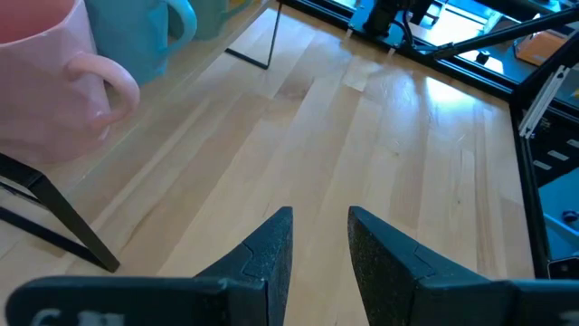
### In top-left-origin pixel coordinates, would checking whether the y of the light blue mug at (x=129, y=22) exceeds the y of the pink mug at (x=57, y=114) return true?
No

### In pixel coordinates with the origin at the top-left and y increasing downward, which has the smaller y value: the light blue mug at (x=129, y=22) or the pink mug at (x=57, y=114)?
The light blue mug

